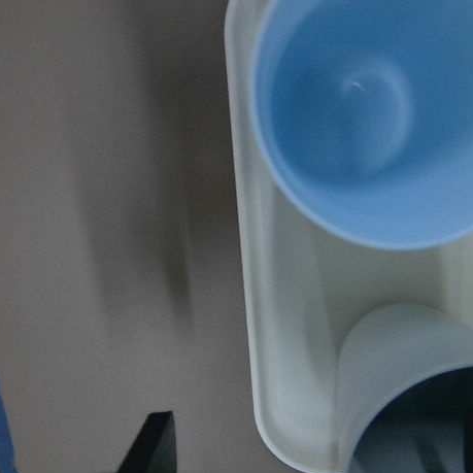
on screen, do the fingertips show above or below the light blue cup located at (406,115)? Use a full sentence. In the image, the fingertips are below the light blue cup located at (406,115).
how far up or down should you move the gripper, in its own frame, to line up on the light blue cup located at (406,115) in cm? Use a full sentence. The up/down offset of the light blue cup located at (406,115) from the tool axis, in the end effector's frame, is 10.5 cm up.
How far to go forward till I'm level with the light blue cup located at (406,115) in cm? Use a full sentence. The forward offset of the light blue cup located at (406,115) from the gripper's fingertips along the tool axis is 3.3 cm.
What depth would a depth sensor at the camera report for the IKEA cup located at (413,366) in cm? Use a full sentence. The distance from the camera to the IKEA cup located at (413,366) is 15.4 cm.
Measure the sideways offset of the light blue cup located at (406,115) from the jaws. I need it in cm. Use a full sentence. In the left-right direction, the light blue cup located at (406,115) is displaced from the claw by 3.5 cm to the right.
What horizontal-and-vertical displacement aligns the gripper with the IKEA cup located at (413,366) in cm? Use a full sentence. The in-plane displacement between the gripper axis and the IKEA cup located at (413,366) amounts to 3.1 cm to the right and 2.0 cm up.
